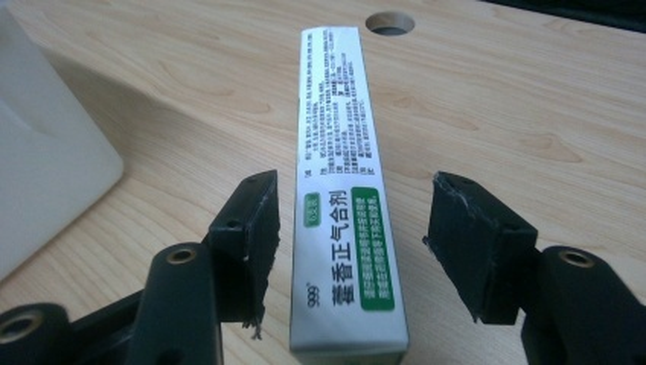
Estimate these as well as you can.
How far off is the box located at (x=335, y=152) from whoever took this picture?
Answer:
Roughly 10.8 cm.
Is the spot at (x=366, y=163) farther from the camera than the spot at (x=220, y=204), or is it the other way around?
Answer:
The spot at (x=220, y=204).
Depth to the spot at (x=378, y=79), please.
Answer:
Roughly 28.0 cm.
